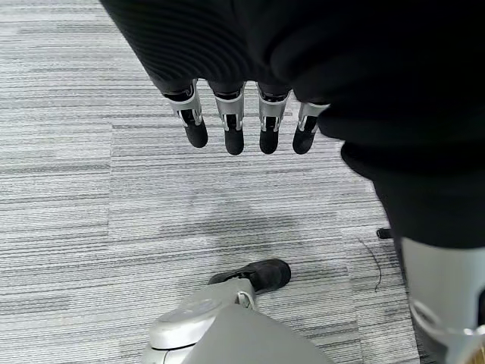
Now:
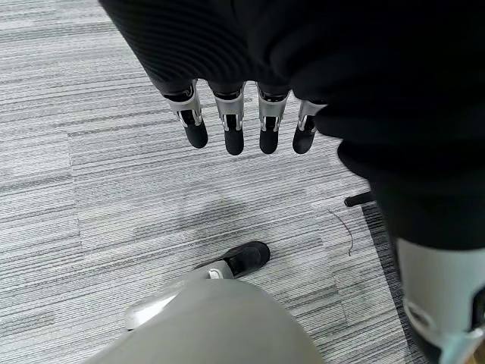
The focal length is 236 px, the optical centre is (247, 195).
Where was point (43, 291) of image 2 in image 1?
[64, 275]
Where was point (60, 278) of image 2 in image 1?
[82, 265]
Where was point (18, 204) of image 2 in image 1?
[56, 186]
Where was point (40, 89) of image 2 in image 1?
[93, 80]
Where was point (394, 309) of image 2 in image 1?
[416, 358]
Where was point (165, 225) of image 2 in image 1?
[190, 228]
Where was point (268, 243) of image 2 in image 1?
[290, 264]
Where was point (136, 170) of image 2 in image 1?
[171, 169]
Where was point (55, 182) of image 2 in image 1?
[93, 170]
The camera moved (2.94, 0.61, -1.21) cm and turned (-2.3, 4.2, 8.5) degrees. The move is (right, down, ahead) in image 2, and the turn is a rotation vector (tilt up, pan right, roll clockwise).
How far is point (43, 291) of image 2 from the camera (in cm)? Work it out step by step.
Match in image 1: (64, 275)
Lens distortion: small
Corrected for the turn = (64, 275) rotated by (2.3, -4.2, -8.5) degrees = (52, 298)
Disparity in x = 52 − 43 = 9 px, too small to triangulate
Depth by eye ≈ 49.2 cm
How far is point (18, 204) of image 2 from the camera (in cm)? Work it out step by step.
Match in image 1: (56, 186)
Lens distortion: small
Corrected for the turn = (56, 186) rotated by (2.3, -4.2, -8.5) degrees = (26, 207)
Disparity in x = 26 − 18 = 8 px, too small to triangulate
Depth by eye ≈ 51.6 cm
